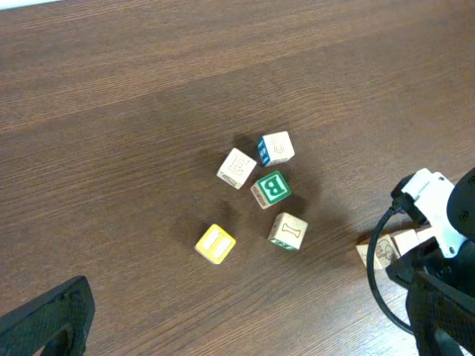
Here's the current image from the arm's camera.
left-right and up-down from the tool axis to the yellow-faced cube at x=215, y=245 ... left: 3.7 centimeters and down: 12.9 centimeters
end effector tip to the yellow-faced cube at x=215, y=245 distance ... 23.1 centimeters
